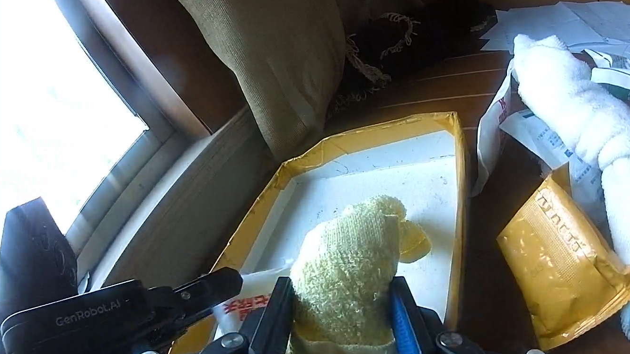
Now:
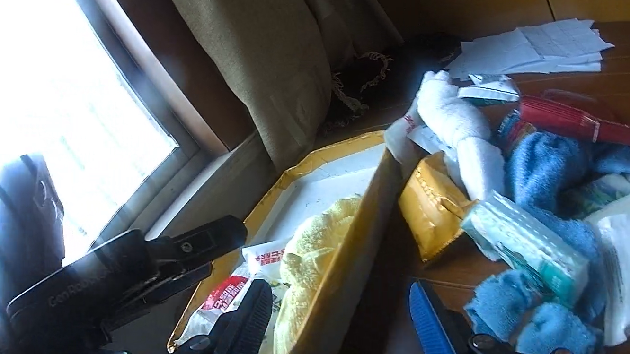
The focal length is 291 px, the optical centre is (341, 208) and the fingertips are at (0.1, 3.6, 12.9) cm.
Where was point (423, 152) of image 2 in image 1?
[529, 157]
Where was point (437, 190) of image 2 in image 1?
[582, 238]
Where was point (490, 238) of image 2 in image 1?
out of view
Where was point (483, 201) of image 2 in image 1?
out of view
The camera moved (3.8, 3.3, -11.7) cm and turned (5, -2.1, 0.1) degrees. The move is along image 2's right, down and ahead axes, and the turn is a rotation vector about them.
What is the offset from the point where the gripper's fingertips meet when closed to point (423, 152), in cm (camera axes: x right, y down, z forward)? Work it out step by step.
In image 1: (529, 157)
Lens distortion: too large to triangulate
Depth by eye ≈ 27.4 cm
Right of the camera ≈ 8.1 cm
Down from the camera ≈ -5.5 cm
From the fingertips = (right, down, depth) − fingertips = (8.1, -5.5, 27.4) − (0.1, 3.6, 12.9) = (8.0, -9.1, 14.5) cm
If I closed now, would that point be between the fingertips? no
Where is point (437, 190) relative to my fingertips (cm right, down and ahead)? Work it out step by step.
In image 1: (582, 238)
Lens distortion: too large to triangulate
Depth by eye ≈ 20.2 cm
Right of the camera ≈ 6.9 cm
Down from the camera ≈ -1.3 cm
From the fingertips = (right, down, depth) − fingertips = (6.9, -1.3, 20.2) − (0.1, 3.6, 12.9) = (6.8, -4.9, 7.3) cm
If I closed now, would that point be between the fingertips? no
